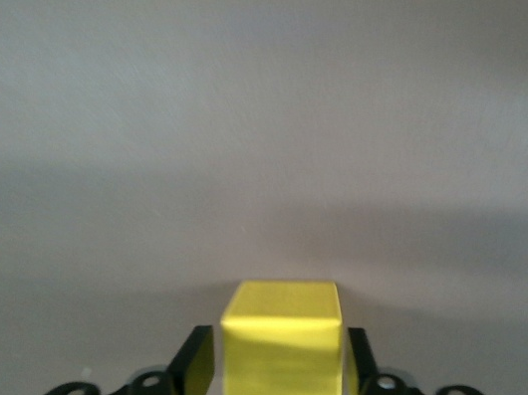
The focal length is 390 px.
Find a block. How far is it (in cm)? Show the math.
Location: (284, 367)
Edge pixels: (224, 354), (341, 354)
Apparent size = 341 - 224 = 117 px
True size ≈ 4.6 cm
Distance = focal length * true size / apparent size = 390 * 4.6 / 117 = 15.3 cm
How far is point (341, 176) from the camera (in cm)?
19.3
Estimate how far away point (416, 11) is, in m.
0.18
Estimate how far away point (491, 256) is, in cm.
19.7
